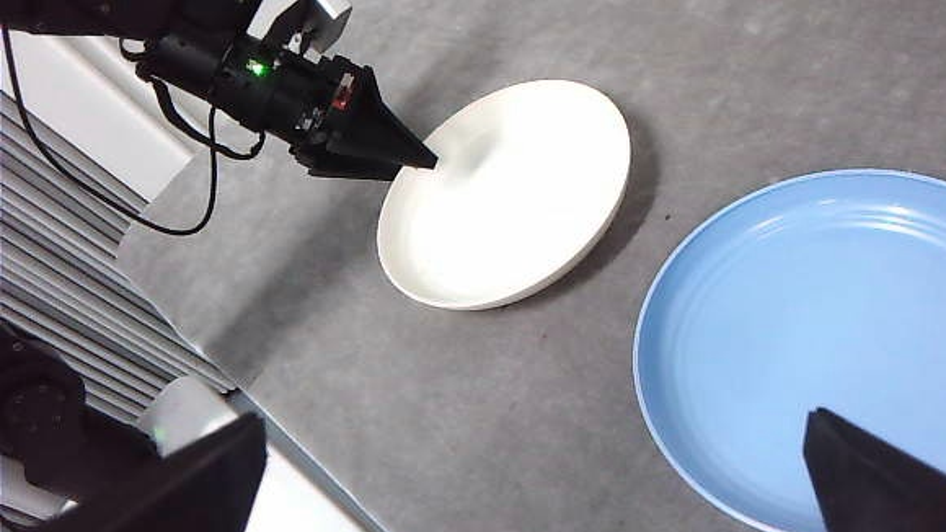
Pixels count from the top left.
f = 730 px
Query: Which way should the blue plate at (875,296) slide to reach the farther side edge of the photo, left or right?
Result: left
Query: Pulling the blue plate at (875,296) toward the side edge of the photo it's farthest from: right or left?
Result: left
